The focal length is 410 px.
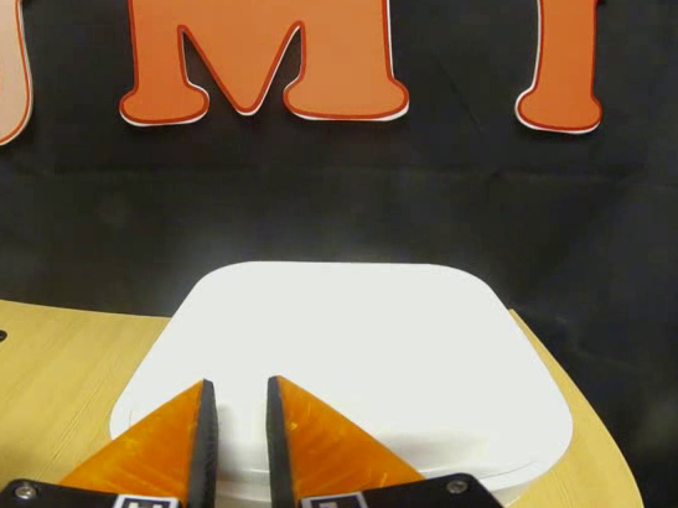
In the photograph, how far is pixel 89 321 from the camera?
59.8 cm

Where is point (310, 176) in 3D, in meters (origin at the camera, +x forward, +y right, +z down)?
(0.484, -0.033, -0.109)

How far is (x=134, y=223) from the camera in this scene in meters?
0.51

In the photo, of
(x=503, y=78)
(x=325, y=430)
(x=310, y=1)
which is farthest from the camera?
(x=503, y=78)

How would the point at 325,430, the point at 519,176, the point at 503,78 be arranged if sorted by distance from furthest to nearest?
the point at 519,176, the point at 503,78, the point at 325,430

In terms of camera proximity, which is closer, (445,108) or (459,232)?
(445,108)

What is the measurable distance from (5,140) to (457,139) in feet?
2.10

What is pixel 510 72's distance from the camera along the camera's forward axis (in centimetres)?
41.3

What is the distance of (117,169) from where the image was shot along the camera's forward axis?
457 millimetres

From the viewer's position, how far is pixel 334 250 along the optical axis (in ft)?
1.84

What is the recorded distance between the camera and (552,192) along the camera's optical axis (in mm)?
531

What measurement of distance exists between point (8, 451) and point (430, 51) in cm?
74.5

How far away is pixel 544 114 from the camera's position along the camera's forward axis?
0.45 m

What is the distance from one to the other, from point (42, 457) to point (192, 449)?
0.42 metres

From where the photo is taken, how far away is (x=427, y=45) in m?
0.39

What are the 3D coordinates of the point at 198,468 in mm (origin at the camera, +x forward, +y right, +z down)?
(88, -33, 67)

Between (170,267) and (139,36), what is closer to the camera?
(139,36)

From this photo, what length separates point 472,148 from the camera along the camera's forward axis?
476mm

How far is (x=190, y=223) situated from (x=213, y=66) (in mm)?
247

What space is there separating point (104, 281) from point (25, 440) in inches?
13.41

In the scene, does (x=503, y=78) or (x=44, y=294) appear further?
(x=44, y=294)

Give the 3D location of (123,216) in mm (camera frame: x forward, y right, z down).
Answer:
(504, -306, -59)

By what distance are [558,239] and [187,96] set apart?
601 mm
